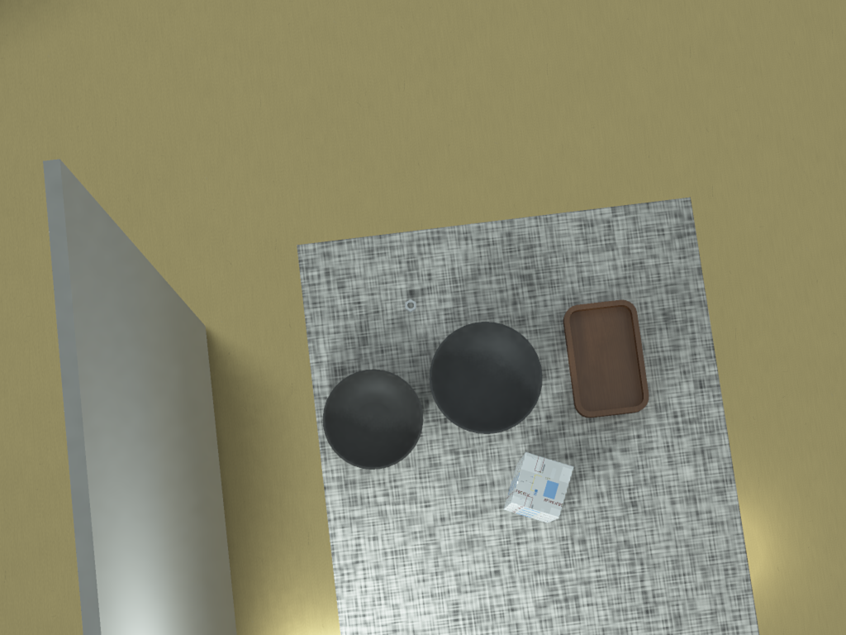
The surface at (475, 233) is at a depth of 2.3 m.
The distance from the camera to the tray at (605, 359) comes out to 2.3 m.
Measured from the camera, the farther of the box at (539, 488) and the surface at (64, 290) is the box at (539, 488).
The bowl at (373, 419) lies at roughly 2.3 m from the camera.
